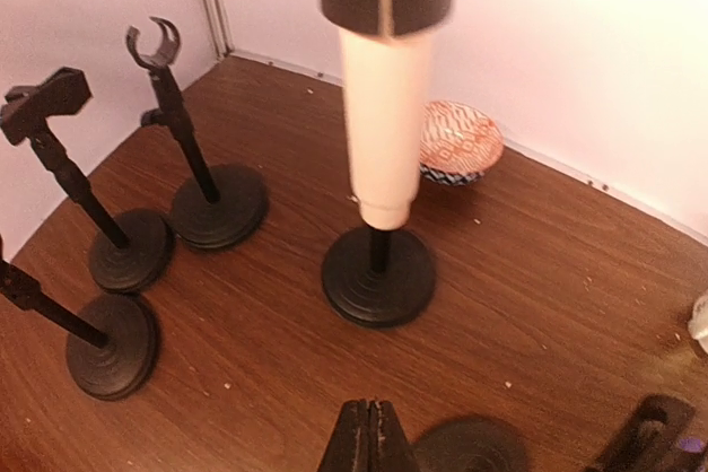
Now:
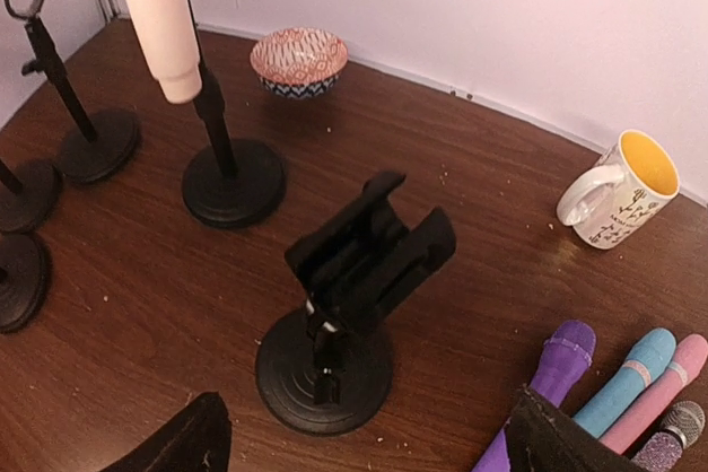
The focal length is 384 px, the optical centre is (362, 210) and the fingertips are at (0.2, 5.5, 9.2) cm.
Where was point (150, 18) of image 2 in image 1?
[381, 138]
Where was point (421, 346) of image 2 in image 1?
[555, 459]
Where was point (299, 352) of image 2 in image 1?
[448, 469]
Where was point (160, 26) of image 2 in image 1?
[388, 154]
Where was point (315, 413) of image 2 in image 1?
out of view
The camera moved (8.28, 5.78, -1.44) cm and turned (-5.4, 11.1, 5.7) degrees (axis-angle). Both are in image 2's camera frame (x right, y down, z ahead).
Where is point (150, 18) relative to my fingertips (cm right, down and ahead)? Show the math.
Same point in image 1: (381, 138)
Lens distortion: too large to triangulate
Depth by eye ≈ 15.7 cm
Right of the camera ≈ -10.7 cm
Down from the camera ≈ -9.7 cm
From the fingertips = (right, down, depth) - fingertips = (-10.7, -9.7, 15.7) - (0.2, 5.5, 9.2) = (-10.9, -15.2, 6.5) cm
Between the fingers? no
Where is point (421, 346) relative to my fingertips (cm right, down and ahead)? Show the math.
Same point in image 1: (555, 459)
Lens distortion: too large to triangulate
Depth by eye ≈ 32.1 cm
Right of the camera ≈ 5.2 cm
Down from the camera ≈ 11.9 cm
From the fingertips = (right, down, depth) - fingertips = (5.2, 11.9, 32.1) - (0.2, 5.5, 9.2) = (5.0, 6.4, 22.9) cm
Between the fingers? no
